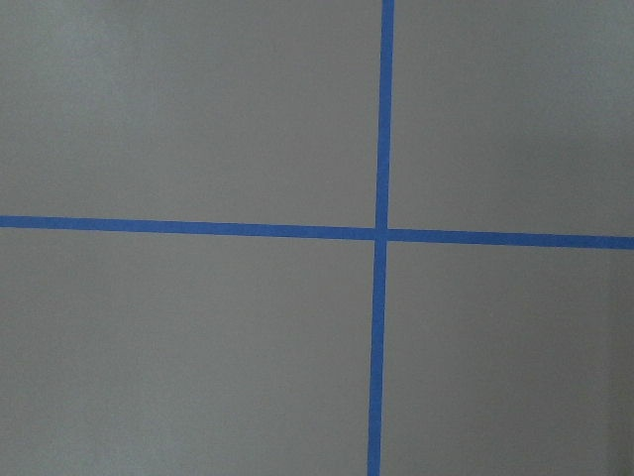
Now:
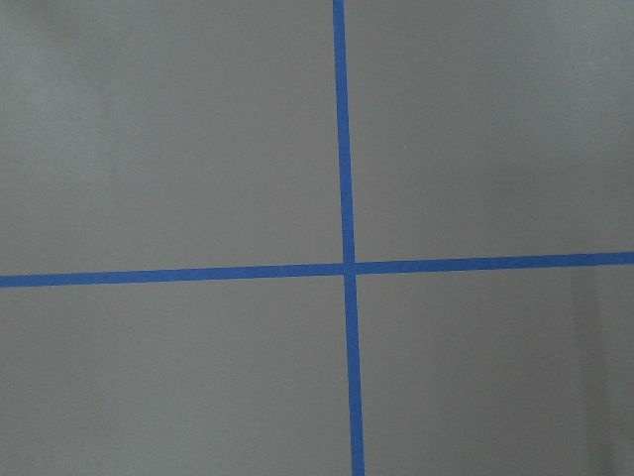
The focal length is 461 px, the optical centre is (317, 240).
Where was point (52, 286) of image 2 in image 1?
[73, 230]
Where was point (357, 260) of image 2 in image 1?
[389, 226]
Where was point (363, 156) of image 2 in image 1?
[404, 118]
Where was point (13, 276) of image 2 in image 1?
[34, 217]
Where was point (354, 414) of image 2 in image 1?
[374, 381]
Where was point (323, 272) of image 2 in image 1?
[353, 236]
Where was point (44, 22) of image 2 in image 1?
out of view
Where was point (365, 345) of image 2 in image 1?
[390, 313]
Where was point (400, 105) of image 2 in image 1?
[447, 67]
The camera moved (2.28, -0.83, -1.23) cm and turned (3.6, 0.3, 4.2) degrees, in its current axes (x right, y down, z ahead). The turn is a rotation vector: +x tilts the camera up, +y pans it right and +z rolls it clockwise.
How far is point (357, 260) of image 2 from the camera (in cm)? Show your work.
In image 1: (389, 226)
Lens distortion: small
Corrected for the turn = (389, 226) rotated by (-3.6, -0.3, -4.2) degrees = (386, 250)
Parallax in x = 386 - 357 = 29 px
Pixels from centre = 386 - 317 = 69 px
Depth = (focal length * move right - pixels from centre * move ahead) / parallax = (461 * 2.28 - 69 * (-1.23)) / 29 = (1051.08 - (-84.87)) / 29 = 1135.95 / 29 = 39.2 cm
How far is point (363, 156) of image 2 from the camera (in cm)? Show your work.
In image 1: (404, 118)
Lens distortion: small
Corrected for the turn = (404, 118) rotated by (-3.6, -0.3, -4.2) degrees = (392, 143)
Parallax in x = 392 - 363 = 29 px
Pixels from centre = 392 - 317 = 75 px
Depth = (focal length * move right - pixels from centre * move ahead) / parallax = (461 * 2.28 - 75 * (-1.23)) / 29 = (1051.08 - (-92.25)) / 29 = 1143.33 / 29 = 39.4 cm
